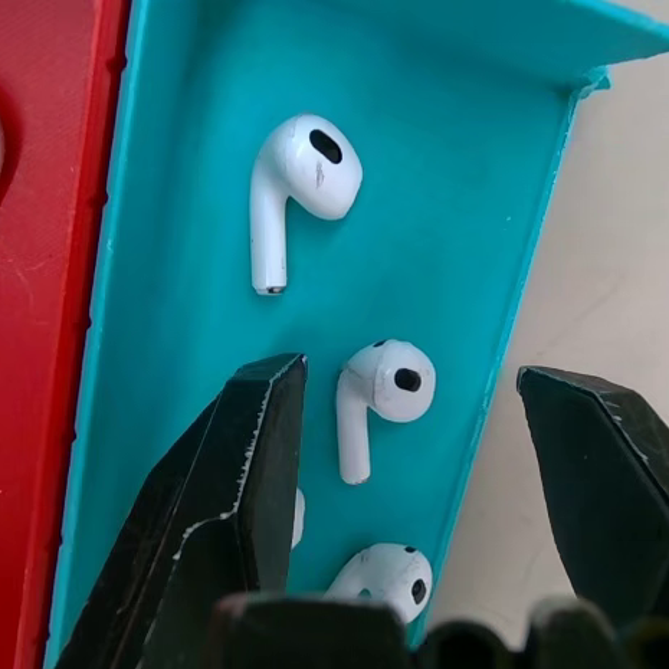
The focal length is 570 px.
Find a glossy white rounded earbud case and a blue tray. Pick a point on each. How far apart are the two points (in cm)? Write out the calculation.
Glossy white rounded earbud case: at (389, 377), depth ≈ 10.6 cm
Blue tray: at (453, 94), depth ≈ 10.8 cm
Difference across the image ≈ 5.5 cm
Depth difference = 10.8 − 10.6 = 0.2 cm
Straight-line distance = √(difference across the image² + depth difference²) = √(5.5² + 0.2²) = 5.5 cm
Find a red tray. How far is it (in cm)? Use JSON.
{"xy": [2, 312], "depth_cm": 9.7}
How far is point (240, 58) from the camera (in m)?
0.099
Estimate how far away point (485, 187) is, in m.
0.112
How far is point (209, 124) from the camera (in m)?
0.099
